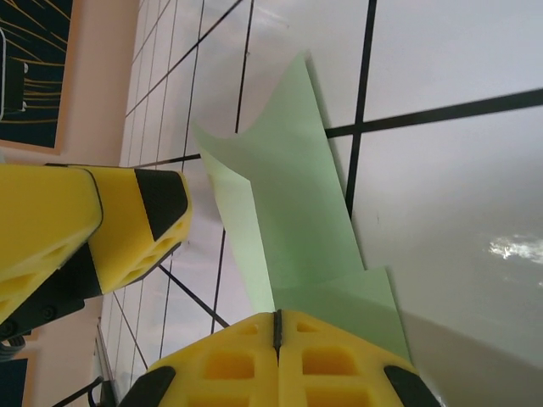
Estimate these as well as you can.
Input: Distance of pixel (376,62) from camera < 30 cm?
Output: Yes.
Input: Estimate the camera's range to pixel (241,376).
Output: 7.2 cm.
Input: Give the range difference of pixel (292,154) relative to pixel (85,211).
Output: 5.9 cm.
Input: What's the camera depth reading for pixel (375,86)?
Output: 11.1 cm.
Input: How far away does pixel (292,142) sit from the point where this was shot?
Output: 14.3 cm.
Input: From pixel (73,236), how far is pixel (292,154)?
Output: 8.9 cm.
